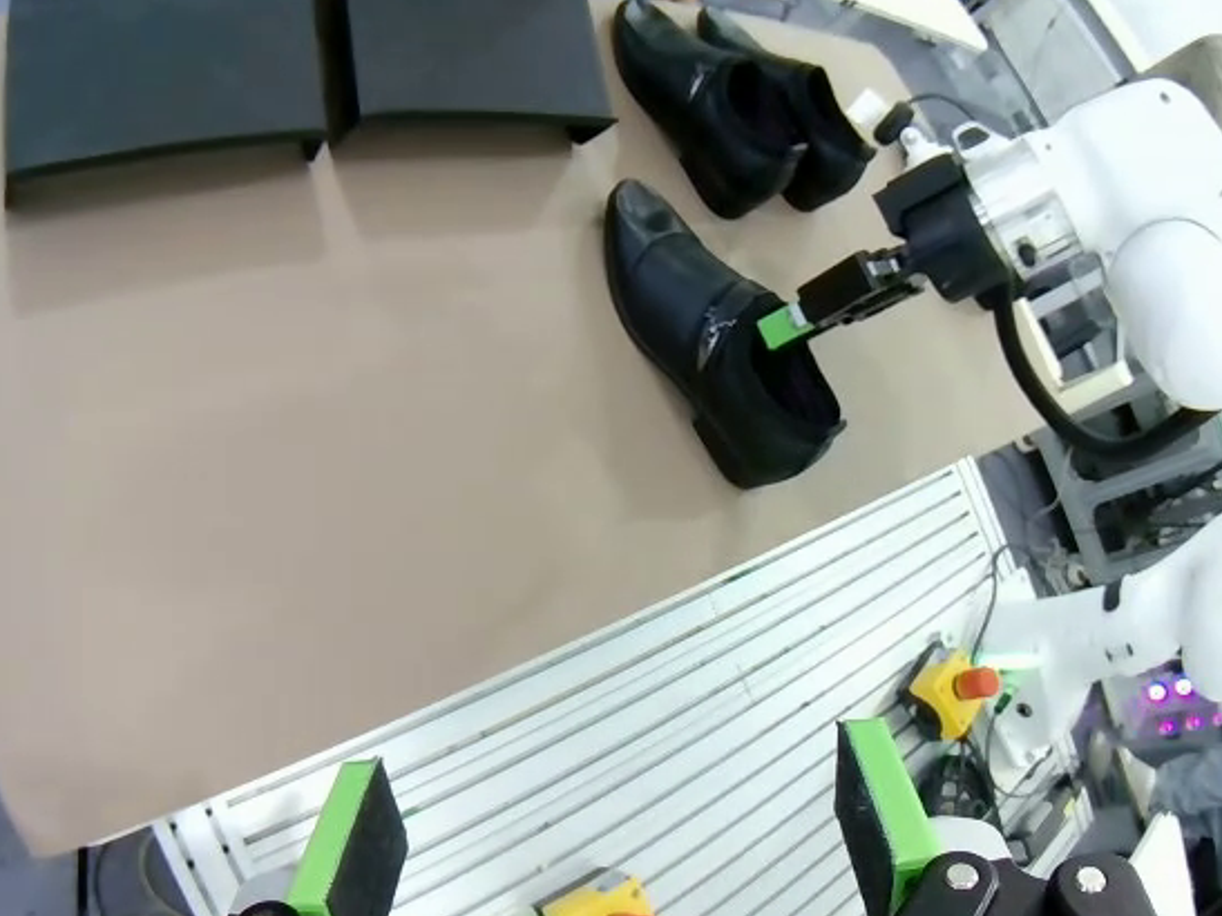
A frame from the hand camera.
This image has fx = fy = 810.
1. Does the shoe located at column 762, row 405 stretch wider than 2 inches?
(a) Yes (b) No
(a)
2. Find the distance between the black loafer located at column 832, row 168 and the camera.
(a) 109.3 inches (b) 55.2 inches (c) 27.9 inches
(c)
